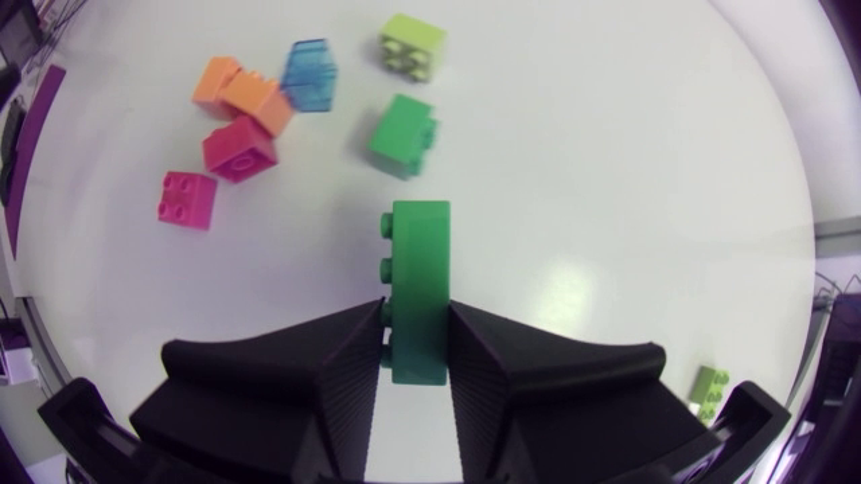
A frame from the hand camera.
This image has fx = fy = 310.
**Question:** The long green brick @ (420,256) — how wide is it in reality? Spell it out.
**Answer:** nineteen millimetres

